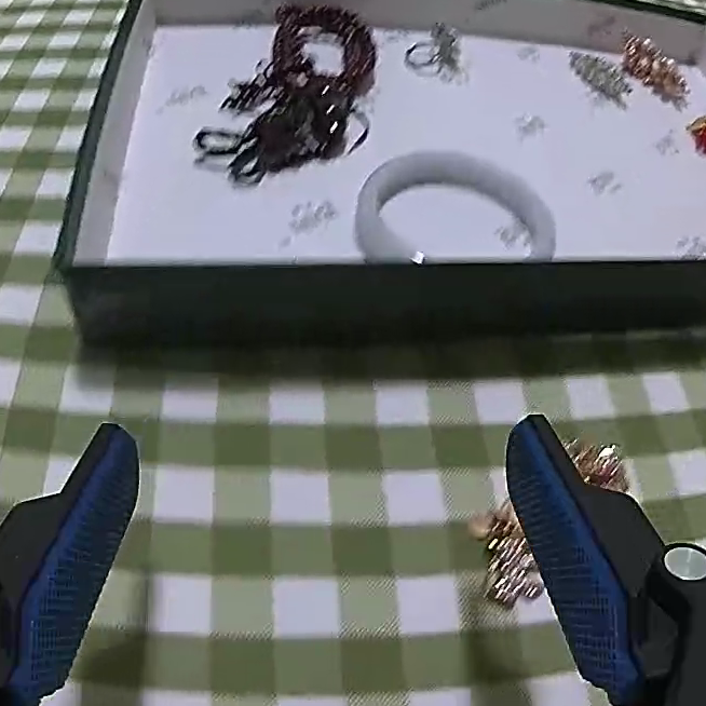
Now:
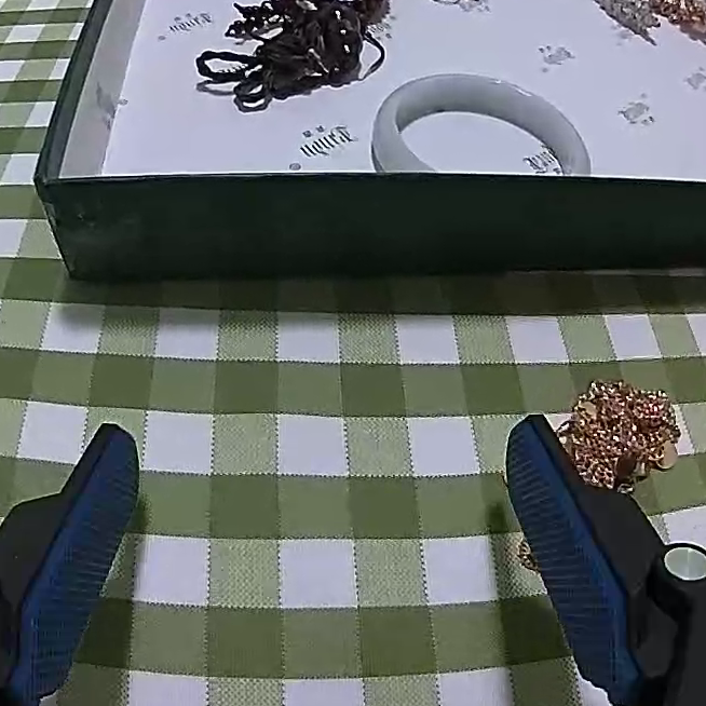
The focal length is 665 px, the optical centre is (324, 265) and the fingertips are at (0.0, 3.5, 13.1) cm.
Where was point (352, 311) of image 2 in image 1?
[336, 378]
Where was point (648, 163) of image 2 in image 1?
[612, 232]
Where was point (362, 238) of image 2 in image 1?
[346, 314]
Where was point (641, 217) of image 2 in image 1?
[602, 289]
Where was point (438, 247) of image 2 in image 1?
[414, 320]
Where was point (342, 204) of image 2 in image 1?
[329, 287]
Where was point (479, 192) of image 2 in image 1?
[451, 276]
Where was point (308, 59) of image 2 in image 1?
[297, 136]
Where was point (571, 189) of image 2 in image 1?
[536, 270]
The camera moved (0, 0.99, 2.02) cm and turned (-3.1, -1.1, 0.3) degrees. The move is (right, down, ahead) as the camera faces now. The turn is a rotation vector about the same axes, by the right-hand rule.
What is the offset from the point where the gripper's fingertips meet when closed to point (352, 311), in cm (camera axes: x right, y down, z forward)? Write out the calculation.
Same point in image 1: (336, 378)
Lens distortion: small
With the camera's turn undone = (336, 378) rotated by (3.1, 1.1, -0.3) degrees = (349, 341)
Shift in y = 341 - 311 = 30 px
Pixels from centre = 341 - 265 = 76 px
Depth = (focal length × move down - pixels from centre × move ahead) / shift = (665 × 0.99 - 76 × 2.02) / 30 = (658.35 - 153.52) / 30 = 504.83 / 30 = 16.8 cm
Right of the camera = (x - centre x) × depth / focal length = (352 - 324) × 16.8 / 665 = 0.7 cm
Down from the camera = (y - centre y) × depth / focal length = (311 - 265) × 16.8 / 665 = 1.2 cm
From the fingertips = (right, down, depth) - fingertips = (0.7, 1.2, 16.8) - (0.0, 3.5, 13.1) = (0.7, -2.3, 3.7) cm
Between the fingers? no
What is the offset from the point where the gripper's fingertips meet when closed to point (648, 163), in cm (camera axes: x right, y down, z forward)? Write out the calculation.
Same point in image 1: (612, 232)
Lens distortion: too large to triangulate
Depth by eye ≈ 21.1 cm
Right of the camera ≈ 11.3 cm
Down from the camera ≈ -3.6 cm
From the fingertips = (right, down, depth) - fingertips = (11.3, -3.6, 21.1) - (0.0, 3.5, 13.1) = (11.3, -7.1, 8.0) cm
Between the fingers? no
